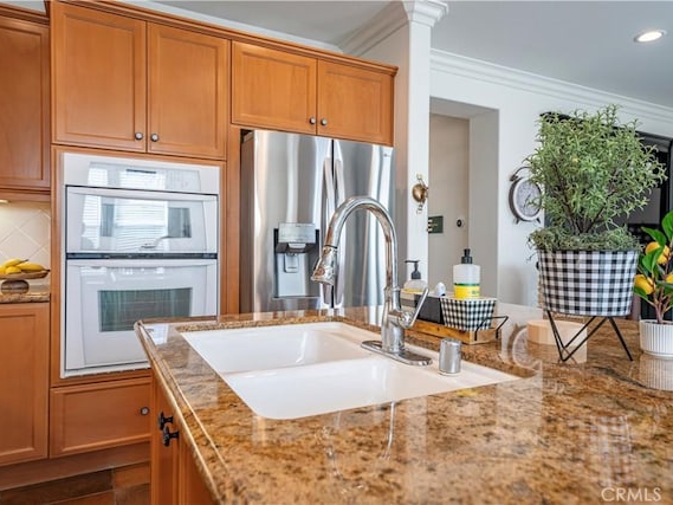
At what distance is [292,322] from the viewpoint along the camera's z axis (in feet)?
4.78

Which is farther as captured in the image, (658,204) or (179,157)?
(658,204)

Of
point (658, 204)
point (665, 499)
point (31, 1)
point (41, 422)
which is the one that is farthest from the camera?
point (658, 204)

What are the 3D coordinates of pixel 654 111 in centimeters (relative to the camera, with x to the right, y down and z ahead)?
(352, -156, 492)

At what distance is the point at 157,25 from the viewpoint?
2324mm

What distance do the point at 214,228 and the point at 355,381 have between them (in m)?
1.60

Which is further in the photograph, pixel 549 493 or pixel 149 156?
pixel 149 156

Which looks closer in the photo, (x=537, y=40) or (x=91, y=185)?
(x=91, y=185)

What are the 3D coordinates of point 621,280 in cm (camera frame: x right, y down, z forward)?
(56, 6, 88)

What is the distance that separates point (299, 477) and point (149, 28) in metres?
2.48

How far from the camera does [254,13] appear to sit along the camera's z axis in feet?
9.64

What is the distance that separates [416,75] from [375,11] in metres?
0.50

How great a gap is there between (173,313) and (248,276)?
1.39 ft

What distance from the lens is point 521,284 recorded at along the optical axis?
4.07 metres

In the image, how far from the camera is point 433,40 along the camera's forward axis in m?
3.38

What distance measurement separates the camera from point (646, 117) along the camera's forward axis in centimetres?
492

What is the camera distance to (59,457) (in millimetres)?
2168

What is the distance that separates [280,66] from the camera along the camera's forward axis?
2.63 m

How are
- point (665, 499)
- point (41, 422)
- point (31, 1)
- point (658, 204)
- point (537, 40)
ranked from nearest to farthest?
point (665, 499) < point (41, 422) < point (31, 1) < point (537, 40) < point (658, 204)

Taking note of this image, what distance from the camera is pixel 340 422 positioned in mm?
594

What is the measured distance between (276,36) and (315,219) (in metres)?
1.55

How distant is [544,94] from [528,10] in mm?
1464

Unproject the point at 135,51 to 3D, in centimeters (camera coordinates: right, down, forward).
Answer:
(-101, -101, 228)
